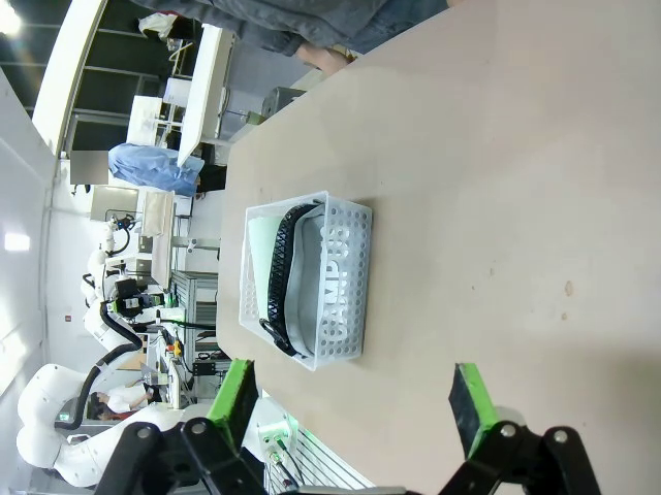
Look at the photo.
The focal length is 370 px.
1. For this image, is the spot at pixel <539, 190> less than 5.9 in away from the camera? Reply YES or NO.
NO
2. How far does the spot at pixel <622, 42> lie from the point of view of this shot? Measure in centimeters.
Roughly 19.7 cm
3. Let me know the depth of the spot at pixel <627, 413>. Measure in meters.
Roughly 0.192 m
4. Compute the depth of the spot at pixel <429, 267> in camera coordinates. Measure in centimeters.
Roughly 38.3 cm
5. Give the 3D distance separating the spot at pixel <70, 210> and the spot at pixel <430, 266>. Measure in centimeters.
Roughly 531.4 cm
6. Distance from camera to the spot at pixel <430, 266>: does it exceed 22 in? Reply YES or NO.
NO
